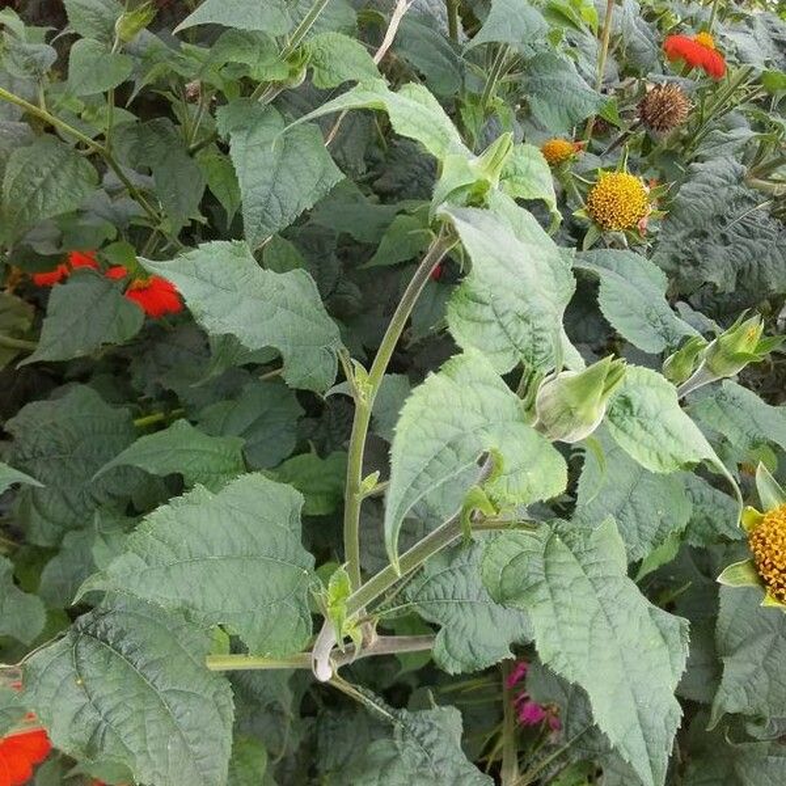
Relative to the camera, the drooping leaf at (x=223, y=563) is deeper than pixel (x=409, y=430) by 8.3 centimetres.
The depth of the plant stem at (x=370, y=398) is 40.6 centimetres.
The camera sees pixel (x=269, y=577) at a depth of 40.4 centimetres.
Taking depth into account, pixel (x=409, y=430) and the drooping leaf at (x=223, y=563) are 10.7 centimetres apart.
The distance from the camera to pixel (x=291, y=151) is 46.5 centimetres.
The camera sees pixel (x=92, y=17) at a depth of 51.2 centimetres.
